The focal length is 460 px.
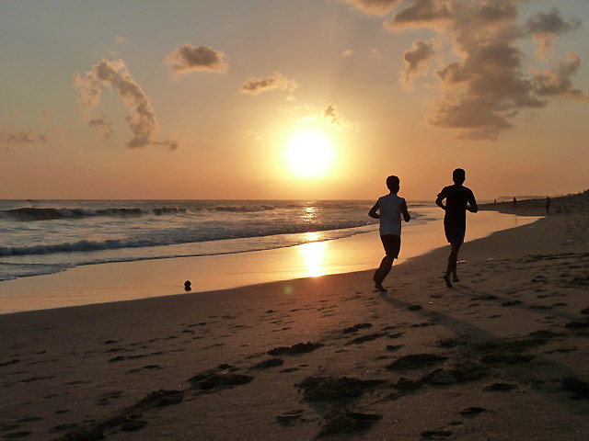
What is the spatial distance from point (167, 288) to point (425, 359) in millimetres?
8165

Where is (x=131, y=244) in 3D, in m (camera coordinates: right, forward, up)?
(-7.91, 22.38, -1.18)

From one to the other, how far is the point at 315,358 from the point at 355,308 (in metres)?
2.65

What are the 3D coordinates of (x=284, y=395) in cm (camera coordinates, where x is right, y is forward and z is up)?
(-8, 368, -140)

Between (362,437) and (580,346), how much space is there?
2.32 meters

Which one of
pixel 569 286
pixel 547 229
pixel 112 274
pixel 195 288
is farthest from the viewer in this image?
pixel 547 229

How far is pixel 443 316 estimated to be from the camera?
5.79 m

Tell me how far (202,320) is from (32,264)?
39.1 ft

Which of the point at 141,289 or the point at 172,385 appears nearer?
the point at 172,385

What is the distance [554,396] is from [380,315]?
11.0ft

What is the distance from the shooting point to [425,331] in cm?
514

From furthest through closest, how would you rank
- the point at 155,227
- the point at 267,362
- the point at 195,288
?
the point at 155,227 → the point at 195,288 → the point at 267,362

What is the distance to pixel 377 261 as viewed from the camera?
15031mm

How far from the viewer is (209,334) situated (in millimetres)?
6176

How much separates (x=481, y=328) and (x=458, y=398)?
1.93 m

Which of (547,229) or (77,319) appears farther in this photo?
(547,229)

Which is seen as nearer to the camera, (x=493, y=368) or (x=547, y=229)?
(x=493, y=368)

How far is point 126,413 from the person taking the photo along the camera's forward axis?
11.8ft

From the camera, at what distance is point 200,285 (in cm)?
1151

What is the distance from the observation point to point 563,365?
3568mm

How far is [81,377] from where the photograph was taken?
4.70 meters

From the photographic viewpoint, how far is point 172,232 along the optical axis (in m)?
28.9

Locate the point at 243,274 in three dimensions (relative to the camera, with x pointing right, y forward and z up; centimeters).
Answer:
(-147, 1330, -155)
